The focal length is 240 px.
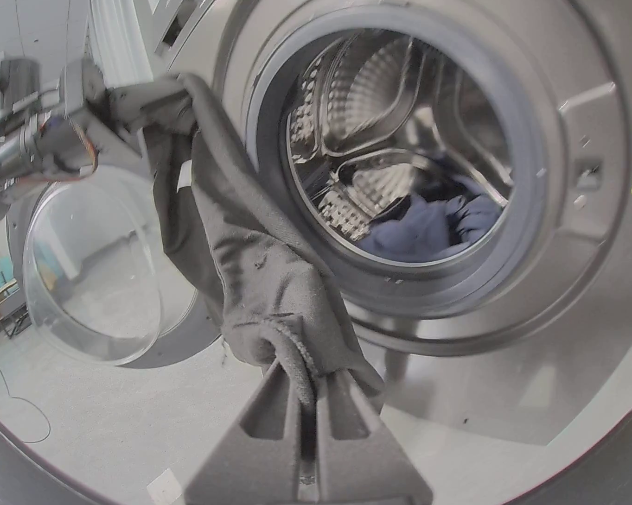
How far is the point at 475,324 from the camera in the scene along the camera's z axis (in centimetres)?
23.4

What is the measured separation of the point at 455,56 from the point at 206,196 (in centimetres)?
18.9

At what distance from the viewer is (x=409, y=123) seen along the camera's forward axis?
0.399 m

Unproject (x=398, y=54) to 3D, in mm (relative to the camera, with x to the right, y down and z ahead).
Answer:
(158, -354, 338)

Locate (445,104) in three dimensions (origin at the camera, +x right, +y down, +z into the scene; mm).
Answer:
(228, -248, 339)

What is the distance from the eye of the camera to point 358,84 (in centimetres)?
42.1

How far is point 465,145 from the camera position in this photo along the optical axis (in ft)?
1.199

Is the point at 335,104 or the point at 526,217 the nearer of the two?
the point at 526,217

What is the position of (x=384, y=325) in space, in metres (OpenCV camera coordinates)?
(0.097, 0.104, 0.334)

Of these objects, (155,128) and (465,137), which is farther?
(465,137)

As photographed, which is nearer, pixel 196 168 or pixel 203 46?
pixel 196 168

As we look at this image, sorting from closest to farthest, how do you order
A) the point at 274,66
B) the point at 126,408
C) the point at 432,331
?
1. the point at 274,66
2. the point at 432,331
3. the point at 126,408

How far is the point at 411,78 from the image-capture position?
34.6 cm

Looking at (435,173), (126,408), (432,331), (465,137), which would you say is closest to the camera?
(432,331)

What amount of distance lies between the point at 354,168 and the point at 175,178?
0.444 meters

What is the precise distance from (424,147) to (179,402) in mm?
877

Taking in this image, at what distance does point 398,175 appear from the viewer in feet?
1.618

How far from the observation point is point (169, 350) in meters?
0.376

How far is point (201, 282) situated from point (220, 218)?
110 mm

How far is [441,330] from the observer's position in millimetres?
270

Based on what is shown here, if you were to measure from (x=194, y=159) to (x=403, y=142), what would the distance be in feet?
1.347

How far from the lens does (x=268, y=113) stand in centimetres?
25.6

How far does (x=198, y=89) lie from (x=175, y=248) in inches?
5.61
